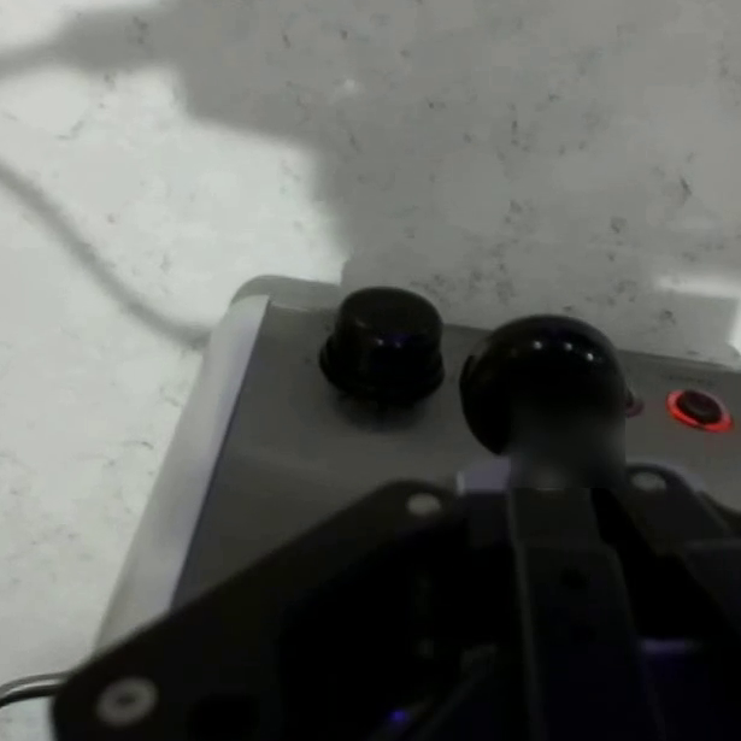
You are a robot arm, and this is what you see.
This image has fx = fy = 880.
<question>If the round black press handle were moved to the other side of the red-lit button at pixel (700,410), which way would it travel in the picture, left or right?
(A) left (B) right</question>
<answer>(B) right</answer>
<question>Going by the picture, should the red-lit button at pixel (700,410) be shifted right or left to make it more off-centre?
(A) left (B) right</question>
<answer>(B) right</answer>
<question>If the image were rotated 180 degrees, which side of the round black press handle would the black dial be on, right or left?
(A) right (B) left</question>
<answer>(A) right</answer>
